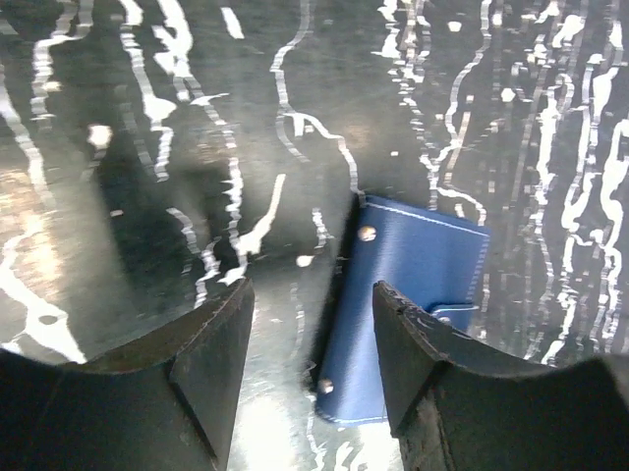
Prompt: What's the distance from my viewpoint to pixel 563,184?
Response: 23.4 cm

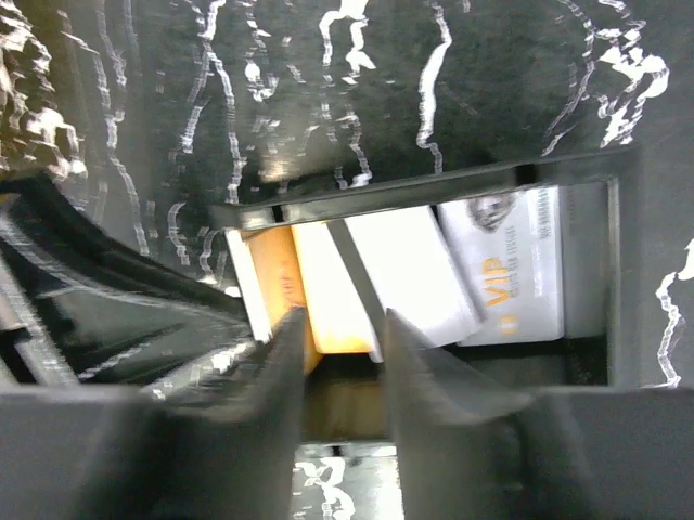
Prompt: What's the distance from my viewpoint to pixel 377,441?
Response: 18.8 cm

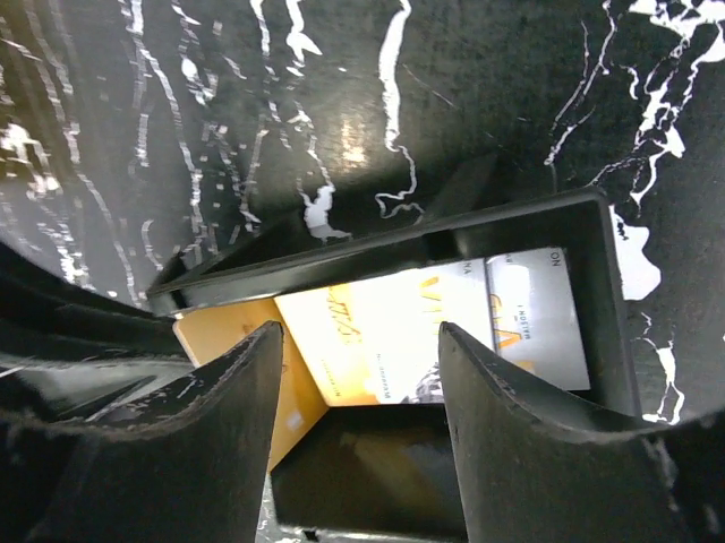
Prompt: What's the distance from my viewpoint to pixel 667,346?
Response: 17.2 cm

